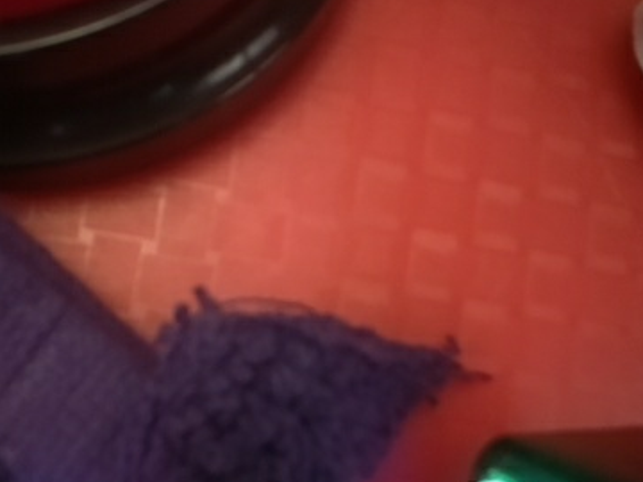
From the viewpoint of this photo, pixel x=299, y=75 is 83 mm away.
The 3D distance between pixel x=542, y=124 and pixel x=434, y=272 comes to 27 mm.
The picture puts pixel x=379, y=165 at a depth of 82 mm.
